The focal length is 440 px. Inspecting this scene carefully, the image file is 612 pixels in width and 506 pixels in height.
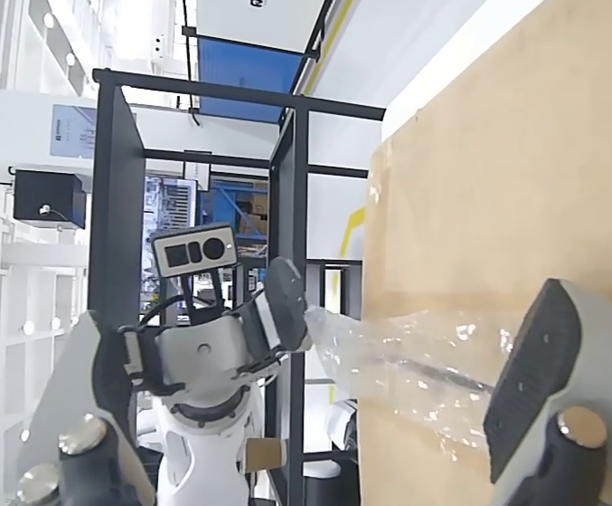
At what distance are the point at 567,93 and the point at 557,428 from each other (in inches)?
3.75

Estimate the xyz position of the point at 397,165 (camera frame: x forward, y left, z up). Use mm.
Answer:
(229, -47, 43)

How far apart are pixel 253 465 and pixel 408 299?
0.81 m

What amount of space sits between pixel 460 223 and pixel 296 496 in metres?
0.76

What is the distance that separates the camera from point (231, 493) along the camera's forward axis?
1.304 ft

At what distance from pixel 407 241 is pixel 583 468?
149mm

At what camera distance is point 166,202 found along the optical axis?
10.908 feet

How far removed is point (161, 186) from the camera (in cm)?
334.2

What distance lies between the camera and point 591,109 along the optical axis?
110 millimetres

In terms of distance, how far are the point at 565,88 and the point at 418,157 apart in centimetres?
8.6

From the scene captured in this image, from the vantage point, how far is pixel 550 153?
121mm

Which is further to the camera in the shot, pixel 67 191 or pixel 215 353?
pixel 67 191

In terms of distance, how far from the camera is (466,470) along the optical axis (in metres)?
0.16

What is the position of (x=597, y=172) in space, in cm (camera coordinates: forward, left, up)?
(10.6, -7.5, 2.0)

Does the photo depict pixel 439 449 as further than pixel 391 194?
No

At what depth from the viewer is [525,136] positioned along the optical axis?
131 millimetres

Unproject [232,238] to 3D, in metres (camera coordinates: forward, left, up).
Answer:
(0.366, 0.062, 0.007)

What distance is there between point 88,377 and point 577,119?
0.14 meters

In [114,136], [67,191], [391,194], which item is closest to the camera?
[391,194]

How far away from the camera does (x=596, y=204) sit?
105 mm

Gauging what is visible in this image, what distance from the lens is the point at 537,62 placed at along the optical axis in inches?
5.17

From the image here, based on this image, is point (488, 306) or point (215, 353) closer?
point (488, 306)

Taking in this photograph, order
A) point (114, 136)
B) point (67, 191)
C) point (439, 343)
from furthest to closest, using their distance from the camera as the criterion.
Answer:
point (67, 191) → point (114, 136) → point (439, 343)
